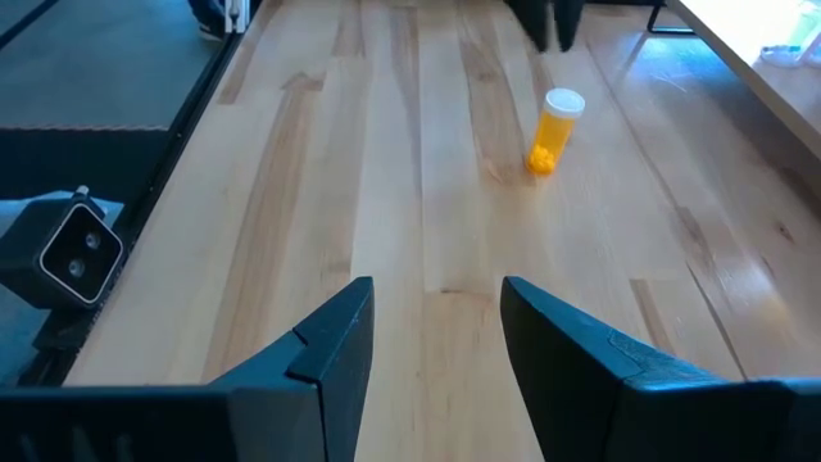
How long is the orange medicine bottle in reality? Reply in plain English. Based on the photo, the length of the orange medicine bottle is estimated at 0.062 m.
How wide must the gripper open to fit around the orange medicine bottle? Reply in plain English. In reality, the orange medicine bottle is 0.022 m wide.
